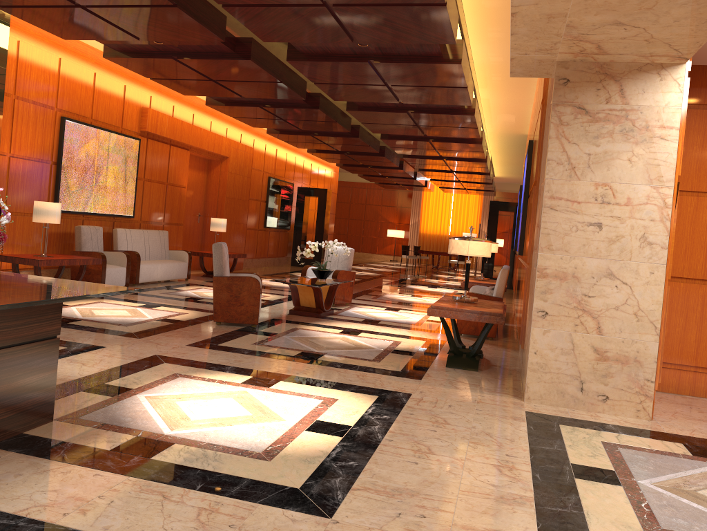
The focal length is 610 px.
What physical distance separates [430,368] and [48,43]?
23.9 ft

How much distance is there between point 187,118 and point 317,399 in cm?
967

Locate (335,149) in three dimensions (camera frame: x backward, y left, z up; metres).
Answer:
(-15.58, 0.47, 2.32)

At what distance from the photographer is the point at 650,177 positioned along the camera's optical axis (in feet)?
15.4

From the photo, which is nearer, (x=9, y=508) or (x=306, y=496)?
(x=9, y=508)

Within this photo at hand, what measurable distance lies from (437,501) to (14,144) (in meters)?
7.96

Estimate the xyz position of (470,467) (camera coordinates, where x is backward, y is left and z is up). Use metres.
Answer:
(-3.37, -0.65, -1.25)

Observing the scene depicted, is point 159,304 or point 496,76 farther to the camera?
point 496,76

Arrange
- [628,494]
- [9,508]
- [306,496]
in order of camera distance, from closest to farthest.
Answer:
[9,508] → [306,496] → [628,494]

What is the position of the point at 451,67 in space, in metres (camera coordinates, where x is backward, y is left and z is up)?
(-7.25, -1.16, 2.06)

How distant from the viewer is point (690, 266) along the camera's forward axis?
222 inches

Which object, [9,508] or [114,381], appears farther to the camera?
[114,381]

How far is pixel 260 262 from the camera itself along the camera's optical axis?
57.1 feet

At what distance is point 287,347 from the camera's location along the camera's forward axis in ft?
20.6

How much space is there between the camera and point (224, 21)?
699 centimetres

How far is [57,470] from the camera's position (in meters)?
2.87

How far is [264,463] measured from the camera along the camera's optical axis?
317 centimetres

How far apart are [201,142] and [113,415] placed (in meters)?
10.1

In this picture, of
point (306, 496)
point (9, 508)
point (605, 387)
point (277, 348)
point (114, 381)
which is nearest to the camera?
point (9, 508)

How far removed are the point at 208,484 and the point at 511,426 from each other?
2.24 metres

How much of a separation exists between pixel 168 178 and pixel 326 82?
16.8ft

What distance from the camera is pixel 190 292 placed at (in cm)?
1008

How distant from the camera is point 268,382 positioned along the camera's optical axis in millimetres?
4821
